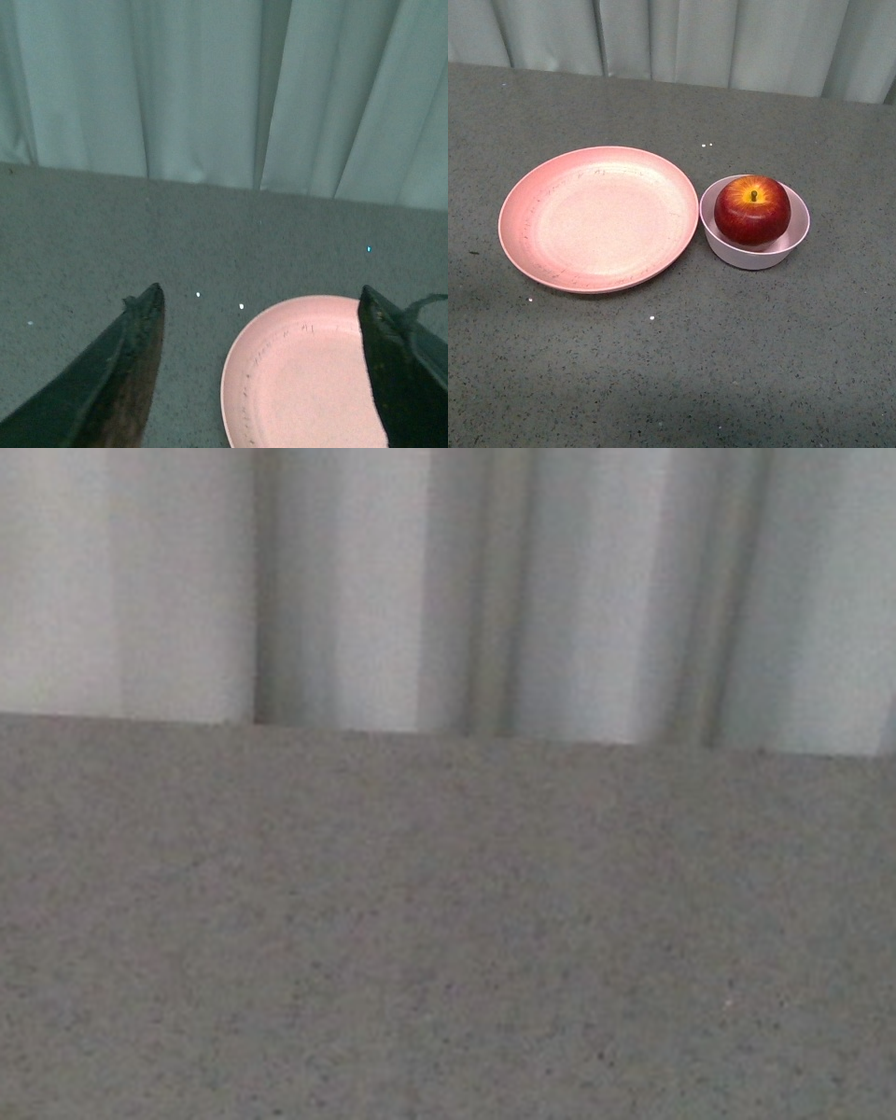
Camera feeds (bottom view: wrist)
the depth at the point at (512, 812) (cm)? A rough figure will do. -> 66
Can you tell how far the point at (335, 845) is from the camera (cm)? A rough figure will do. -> 63
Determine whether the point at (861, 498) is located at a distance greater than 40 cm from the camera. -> yes
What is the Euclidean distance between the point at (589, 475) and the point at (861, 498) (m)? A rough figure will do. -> 0.14
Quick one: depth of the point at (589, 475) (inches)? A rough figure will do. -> 27
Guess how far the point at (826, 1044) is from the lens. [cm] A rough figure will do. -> 54
